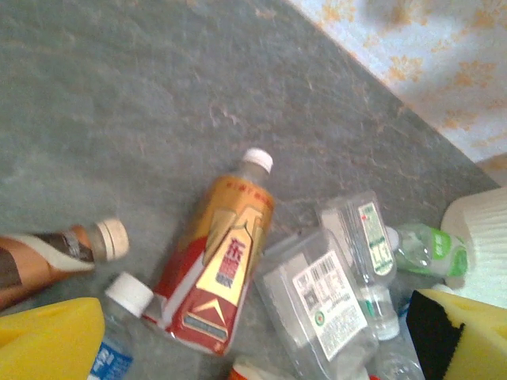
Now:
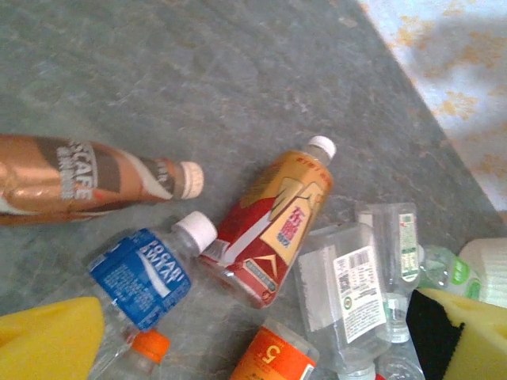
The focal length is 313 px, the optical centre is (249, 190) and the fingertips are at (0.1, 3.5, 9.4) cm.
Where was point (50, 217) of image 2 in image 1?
out of view
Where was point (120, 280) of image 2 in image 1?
out of view
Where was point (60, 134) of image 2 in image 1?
out of view
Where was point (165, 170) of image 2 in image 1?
[75, 240]
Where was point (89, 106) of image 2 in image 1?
out of view
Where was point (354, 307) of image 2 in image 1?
[328, 320]
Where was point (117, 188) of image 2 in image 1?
[18, 281]
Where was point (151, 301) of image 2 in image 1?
out of view
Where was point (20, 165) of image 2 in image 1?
out of view
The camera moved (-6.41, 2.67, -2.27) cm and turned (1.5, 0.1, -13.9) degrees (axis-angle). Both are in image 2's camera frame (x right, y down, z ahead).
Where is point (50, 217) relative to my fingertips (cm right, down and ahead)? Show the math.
Match in image 1: out of view, so can't triangulate
Estimated depth ≈ 19.6 cm
Right of the camera = (x − centre x) × depth ÷ focal length = (50 − 249) × 19.6 ÷ 313 = -12.5 cm
Down from the camera = (y − centre y) × depth ÷ focal length = (217 − 190) × 19.6 ÷ 313 = 1.7 cm
Offset = (right, down, depth) − fingertips = (-12.5, 1.7, 19.6) − (0.1, 3.5, 9.4) = (-12.6, -1.8, 10.2) cm
Is that point where the fingertips would close? no
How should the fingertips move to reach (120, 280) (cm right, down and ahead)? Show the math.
Match in image 1: out of view, so can't triangulate
Estimated depth ≈ 19.7 cm
Right of the camera = (x − centre x) × depth ÷ focal length = (120 − 249) × 19.7 ÷ 313 = -8.1 cm
Down from the camera = (y − centre y) × depth ÷ focal length = (280 − 190) × 19.7 ÷ 313 = 5.7 cm
Offset = (right, down, depth) − fingertips = (-8.1, 5.7, 19.7) − (0.1, 3.5, 9.4) = (-8.2, 2.2, 10.3) cm
Is that point where the fingertips would close? no
